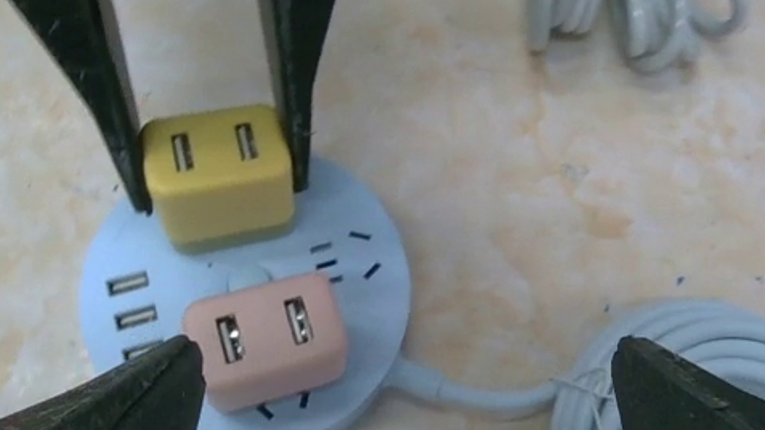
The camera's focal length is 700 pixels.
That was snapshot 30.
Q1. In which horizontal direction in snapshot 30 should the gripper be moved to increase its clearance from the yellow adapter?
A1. right

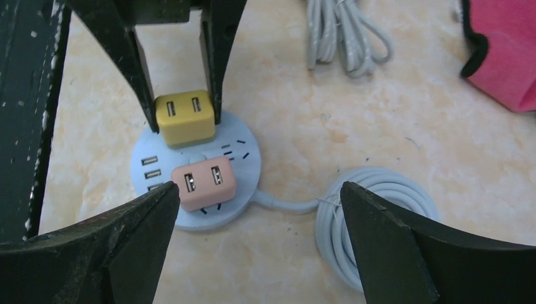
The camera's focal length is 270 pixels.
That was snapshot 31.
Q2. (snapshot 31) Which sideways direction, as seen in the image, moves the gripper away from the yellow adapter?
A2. right

